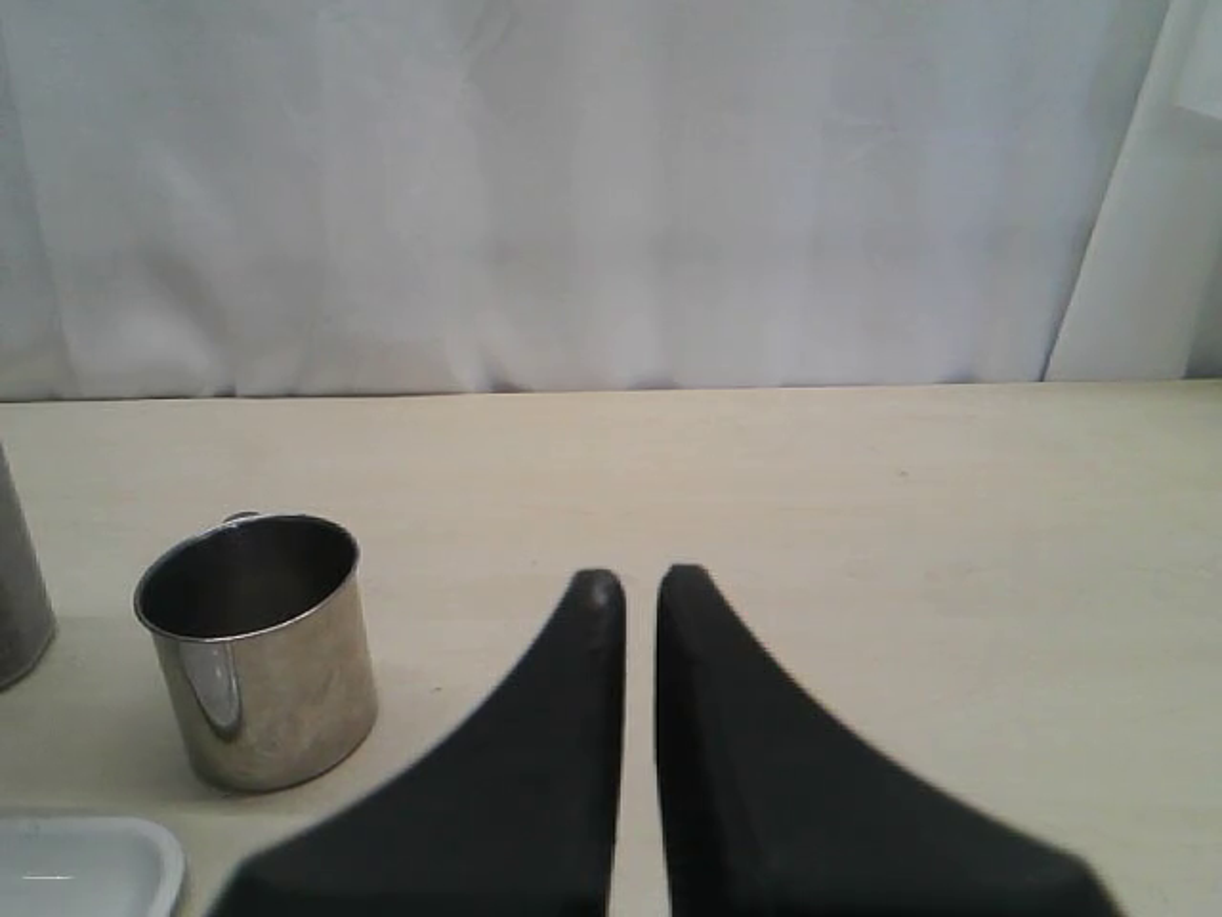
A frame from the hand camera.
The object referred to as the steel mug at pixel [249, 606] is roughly 11 centimetres long.
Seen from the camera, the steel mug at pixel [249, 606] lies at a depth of 42 centimetres.
